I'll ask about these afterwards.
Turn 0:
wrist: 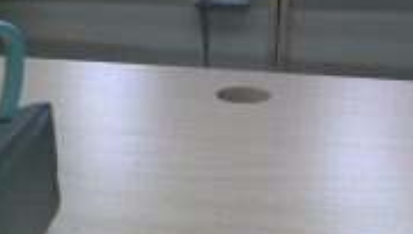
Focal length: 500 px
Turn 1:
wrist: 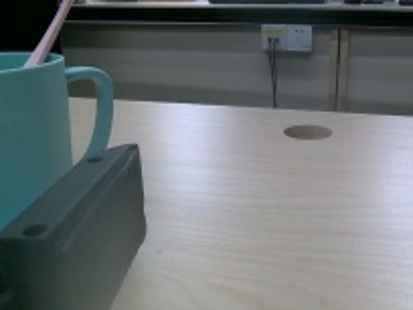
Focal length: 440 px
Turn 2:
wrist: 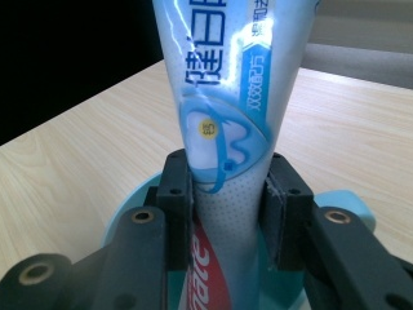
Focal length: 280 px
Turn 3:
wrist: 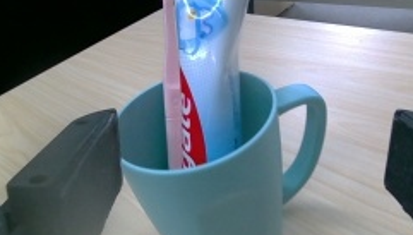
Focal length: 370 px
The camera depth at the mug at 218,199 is 6.6 in.
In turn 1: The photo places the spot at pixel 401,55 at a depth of 51.3 in.
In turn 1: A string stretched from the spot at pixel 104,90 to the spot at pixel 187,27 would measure 50.0 in.
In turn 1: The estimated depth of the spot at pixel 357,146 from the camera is 15.1 in.
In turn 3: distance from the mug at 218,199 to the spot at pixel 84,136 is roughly 3.8 in
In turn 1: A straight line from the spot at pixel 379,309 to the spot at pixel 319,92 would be 52.0 in long.
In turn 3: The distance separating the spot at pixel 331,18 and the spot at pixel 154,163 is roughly 55.6 in.
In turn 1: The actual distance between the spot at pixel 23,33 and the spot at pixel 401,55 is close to 45.4 in.
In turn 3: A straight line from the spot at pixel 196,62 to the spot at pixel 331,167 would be 5.8 in long.
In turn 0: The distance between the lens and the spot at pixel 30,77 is 20.0 in.
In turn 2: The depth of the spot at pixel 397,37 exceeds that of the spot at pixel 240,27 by 40.5 in.
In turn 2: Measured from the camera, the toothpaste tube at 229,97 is 2.8 in away.
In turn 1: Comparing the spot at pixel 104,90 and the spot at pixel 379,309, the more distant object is the spot at pixel 104,90.
